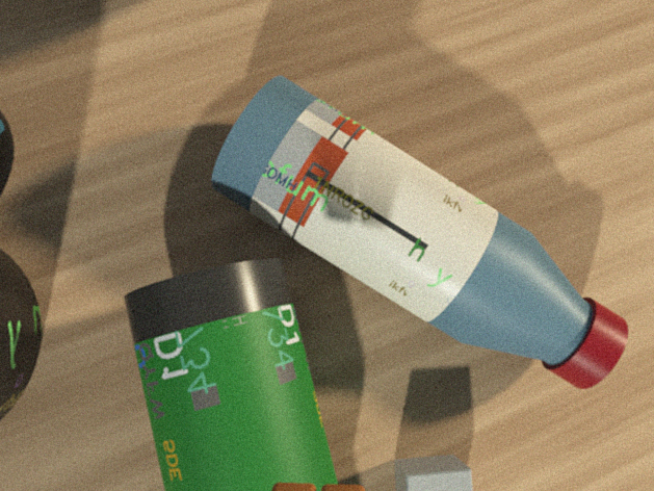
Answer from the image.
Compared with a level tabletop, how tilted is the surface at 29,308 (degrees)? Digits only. 87
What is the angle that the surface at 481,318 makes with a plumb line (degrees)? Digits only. 48
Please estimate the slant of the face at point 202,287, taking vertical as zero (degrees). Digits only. 87
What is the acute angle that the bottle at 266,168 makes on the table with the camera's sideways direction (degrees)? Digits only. 32
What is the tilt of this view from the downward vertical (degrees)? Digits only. 9
